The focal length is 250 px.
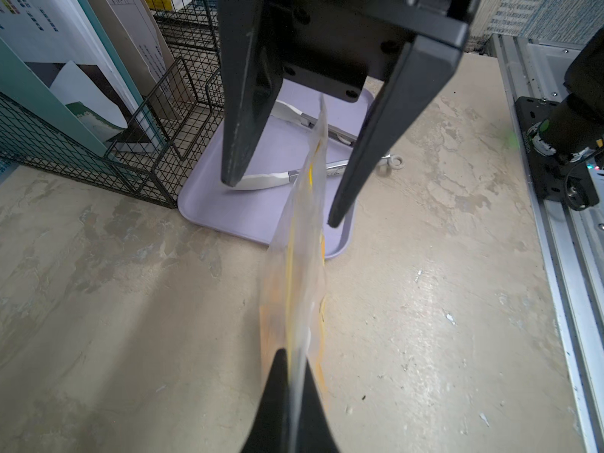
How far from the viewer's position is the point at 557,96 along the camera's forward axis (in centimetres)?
44.2

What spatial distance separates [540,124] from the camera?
0.380 metres

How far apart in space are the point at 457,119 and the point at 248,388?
45.9 centimetres

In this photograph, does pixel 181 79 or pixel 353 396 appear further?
pixel 181 79

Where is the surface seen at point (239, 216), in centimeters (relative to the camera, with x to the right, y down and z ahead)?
(-7.9, -1.2, 31.7)

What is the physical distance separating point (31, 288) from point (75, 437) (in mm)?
156

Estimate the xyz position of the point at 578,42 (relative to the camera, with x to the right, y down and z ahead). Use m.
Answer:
(0.560, -0.349, 0.520)

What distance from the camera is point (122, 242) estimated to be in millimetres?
297

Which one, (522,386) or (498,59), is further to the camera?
(498,59)

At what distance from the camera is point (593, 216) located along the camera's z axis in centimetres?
33.4

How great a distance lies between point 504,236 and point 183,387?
1.281 ft

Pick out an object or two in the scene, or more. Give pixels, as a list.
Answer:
- resealable bag (297, 274)

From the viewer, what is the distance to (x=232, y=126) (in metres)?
0.106

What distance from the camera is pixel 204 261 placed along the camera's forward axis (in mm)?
290

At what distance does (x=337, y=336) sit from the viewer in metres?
0.259

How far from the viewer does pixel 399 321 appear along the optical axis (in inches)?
10.59

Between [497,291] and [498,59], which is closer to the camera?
[497,291]

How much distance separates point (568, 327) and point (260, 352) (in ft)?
1.047
